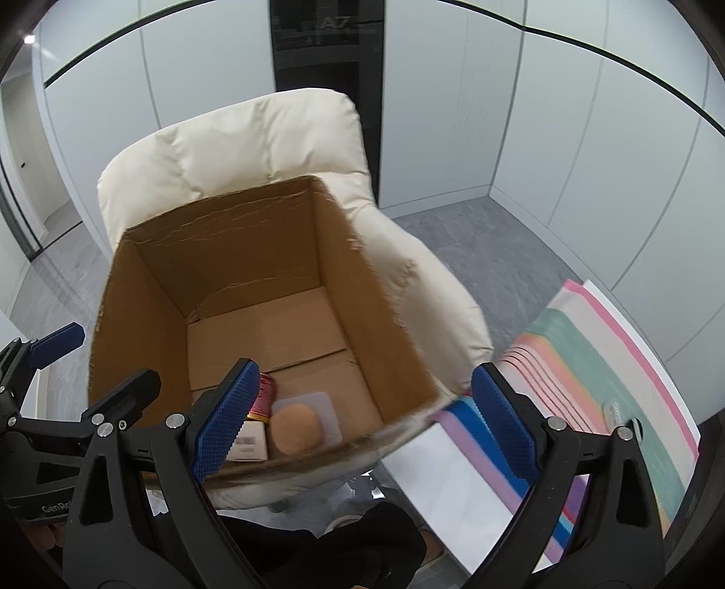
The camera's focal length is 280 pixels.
Looking at this photo, what's the depth of the striped cloth at x=589, y=363? Round it. Spell it out. Don't guess: give "NOT_FOUND" if it isn't shown.
Thirty-four centimetres.
Point x=500, y=263 — depth? Round it. Spell it out.
One hundred twelve centimetres.
Distance between point x=395, y=378 and point x=436, y=134 please
Round it. Spell it out.
One hundred twelve centimetres.
